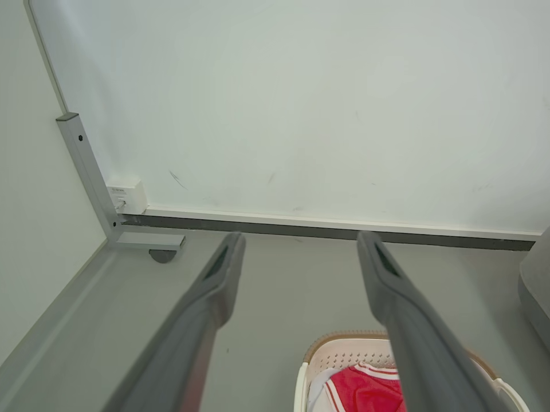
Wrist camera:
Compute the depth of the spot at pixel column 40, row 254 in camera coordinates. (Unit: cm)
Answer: 52.8
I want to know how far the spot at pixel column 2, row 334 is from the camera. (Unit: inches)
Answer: 18.0
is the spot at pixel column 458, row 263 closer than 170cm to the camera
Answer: Yes
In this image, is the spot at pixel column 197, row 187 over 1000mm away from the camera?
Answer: No
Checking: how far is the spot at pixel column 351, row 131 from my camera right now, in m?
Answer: 0.667
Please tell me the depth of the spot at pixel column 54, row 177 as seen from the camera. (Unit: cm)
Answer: 55.6
